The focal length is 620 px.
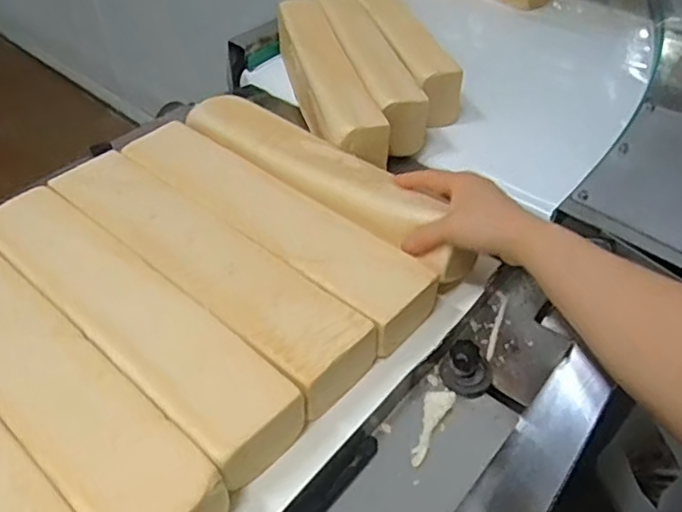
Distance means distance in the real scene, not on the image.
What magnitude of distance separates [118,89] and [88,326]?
6.140 ft

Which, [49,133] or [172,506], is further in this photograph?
[49,133]

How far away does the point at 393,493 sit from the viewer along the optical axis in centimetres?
42.6

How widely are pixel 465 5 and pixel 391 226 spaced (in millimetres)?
687

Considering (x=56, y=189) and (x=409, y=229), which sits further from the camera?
(x=56, y=189)

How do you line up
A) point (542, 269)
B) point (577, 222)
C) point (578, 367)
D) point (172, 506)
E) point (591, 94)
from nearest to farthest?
point (172, 506), point (542, 269), point (578, 367), point (577, 222), point (591, 94)

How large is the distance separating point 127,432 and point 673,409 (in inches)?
13.69

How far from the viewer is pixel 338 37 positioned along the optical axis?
30.73 inches

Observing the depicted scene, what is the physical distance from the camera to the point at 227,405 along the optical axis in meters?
0.428

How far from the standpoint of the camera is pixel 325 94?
0.678 metres

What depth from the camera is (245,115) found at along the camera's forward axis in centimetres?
67.7

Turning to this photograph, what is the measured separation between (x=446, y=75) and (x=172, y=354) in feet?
1.492

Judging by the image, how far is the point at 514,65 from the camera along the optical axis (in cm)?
107.0

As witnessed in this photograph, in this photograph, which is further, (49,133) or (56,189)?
(49,133)

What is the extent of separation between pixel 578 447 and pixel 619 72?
0.716 metres

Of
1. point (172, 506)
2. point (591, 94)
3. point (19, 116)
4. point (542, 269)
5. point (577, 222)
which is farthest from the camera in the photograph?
point (19, 116)

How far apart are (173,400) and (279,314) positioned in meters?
0.100

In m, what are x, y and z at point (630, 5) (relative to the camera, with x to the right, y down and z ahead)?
(0.452, -0.392, 0.953)

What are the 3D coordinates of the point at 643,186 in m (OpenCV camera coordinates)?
(0.308, -0.071, 0.622)

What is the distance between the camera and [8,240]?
21.51 inches

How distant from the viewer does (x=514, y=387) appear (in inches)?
19.45

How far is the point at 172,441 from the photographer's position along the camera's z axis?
40.9cm

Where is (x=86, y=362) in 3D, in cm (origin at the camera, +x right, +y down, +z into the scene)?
(-18.3, 7.7, 45.1)
